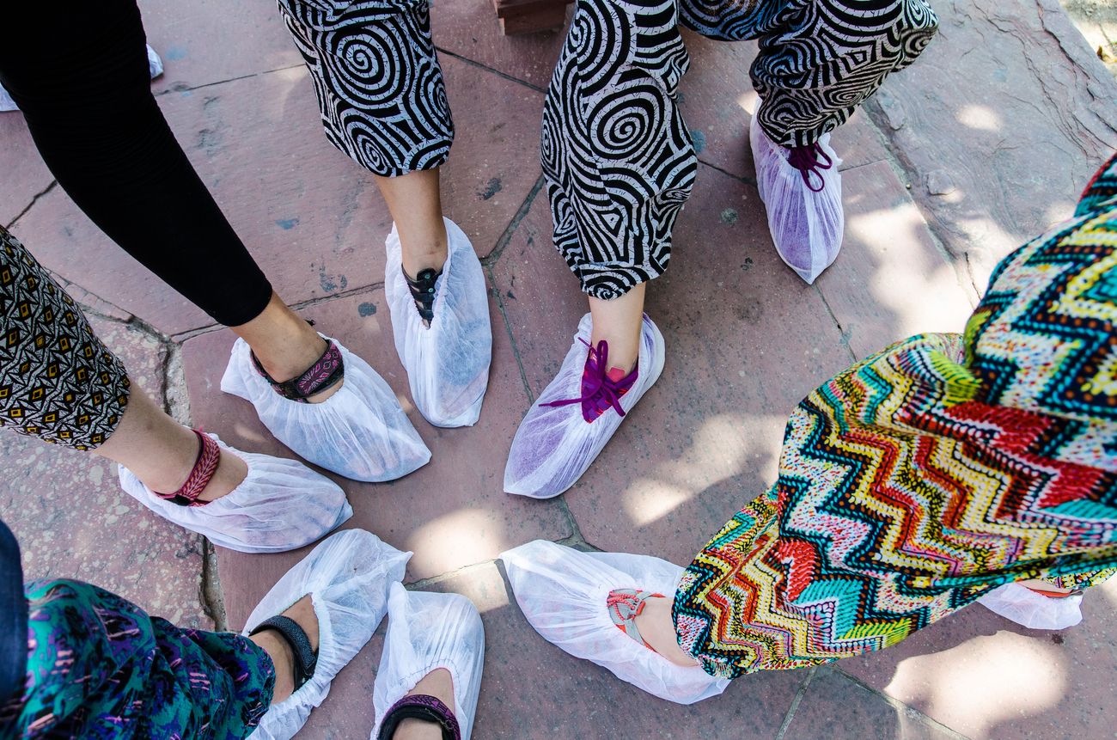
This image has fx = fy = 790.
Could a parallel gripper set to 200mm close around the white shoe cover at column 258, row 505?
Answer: yes
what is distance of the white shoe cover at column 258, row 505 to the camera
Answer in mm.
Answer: about 844mm
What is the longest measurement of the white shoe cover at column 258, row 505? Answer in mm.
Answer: about 250mm
